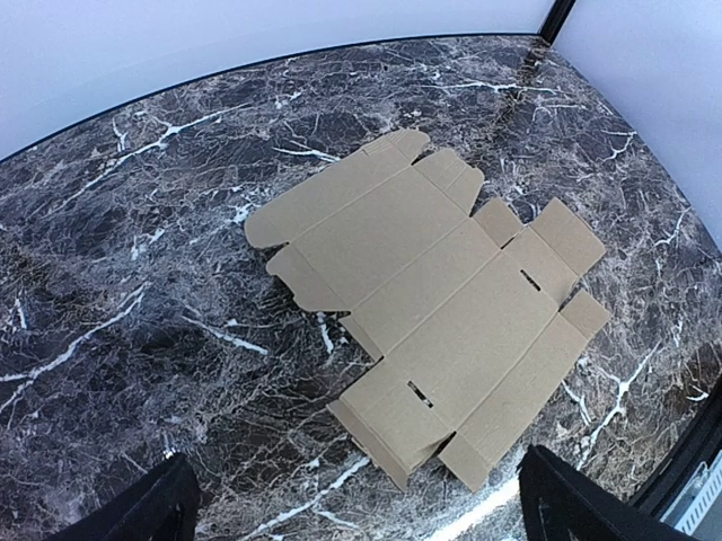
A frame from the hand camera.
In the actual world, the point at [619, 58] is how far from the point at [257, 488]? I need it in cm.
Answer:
About 92.9 cm.
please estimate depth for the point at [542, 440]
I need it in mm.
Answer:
About 313 mm from the camera.
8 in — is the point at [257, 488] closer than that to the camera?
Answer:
no
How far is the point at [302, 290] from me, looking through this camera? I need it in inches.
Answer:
Depth: 13.8 in.
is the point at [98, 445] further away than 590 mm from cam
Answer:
no
